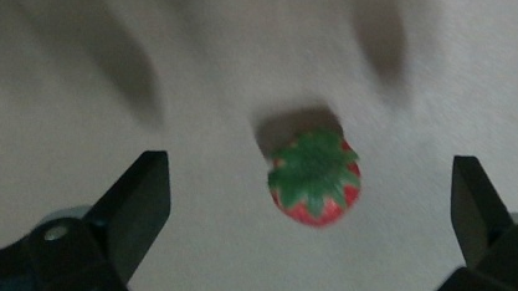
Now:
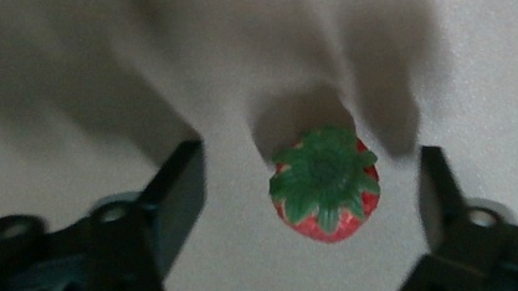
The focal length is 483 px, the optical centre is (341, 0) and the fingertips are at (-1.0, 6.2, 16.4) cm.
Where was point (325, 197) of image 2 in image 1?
[313, 188]
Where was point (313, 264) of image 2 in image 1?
[305, 247]
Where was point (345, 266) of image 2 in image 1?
[333, 251]
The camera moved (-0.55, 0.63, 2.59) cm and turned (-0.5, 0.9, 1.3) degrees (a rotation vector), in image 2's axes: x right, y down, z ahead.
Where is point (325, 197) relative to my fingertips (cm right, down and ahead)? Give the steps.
Match in image 1: (313, 188)
Lens distortion: small
Corrected for the turn = (313, 188) rotated by (0.5, -0.9, -1.3) degrees = (310, 184)
Shift in x = 310 - 325 = -15 px
Pixels from centre = 310 - 341 = -31 px
Depth = (focal length · move right - pixels from centre · move ahead) / shift = (483 · (-0.55) - (-31) · 2.59) / (-15) = (-265.65 - (-80.29)) / (-15) = -185.36 / (-15) = 12.4 cm
Right of the camera = (x - centre x) · depth / focal length = (325 - 341) · 12.4 / 483 = -0.4 cm
Down from the camera = (y - centre y) · depth / focal length = (197 - 0) · 12.4 / 483 = 5.1 cm
Offset = (right, down, depth) - fingertips = (-0.4, 5.1, 12.4) - (-1.0, 6.2, 16.4) = (0.6, -1.1, -4.0) cm
Between the fingers? maybe
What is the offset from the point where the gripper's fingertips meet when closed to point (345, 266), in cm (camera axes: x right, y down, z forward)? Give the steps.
Match in image 1: (333, 251)
Lens distortion: small
Corrected for the turn = (333, 251) rotated by (0.5, -0.9, -1.3) degrees = (331, 246)
Shift in y = 246 - 266 = -20 px
Pixels from centre = 246 - 0 = 246 px
Depth = (focal length · move down - pixels from centre · move ahead) / shift = (483 · 0.63 - 246 · 2.59) / (-20) = (304.29 - 637.14) / (-20) = -332.85 / (-20) = 16.6 cm
Right of the camera = (x - centre x) · depth / focal length = (345 - 341) · 16.6 / 483 = 0.1 cm
Down from the camera = (y - centre y) · depth / focal length = (266 - 0) · 16.6 / 483 = 9.1 cm
Offset = (right, down, depth) - fingertips = (0.1, 9.1, 16.6) - (-1.0, 6.2, 16.4) = (1.1, 2.9, 0.2) cm
Between the fingers? no
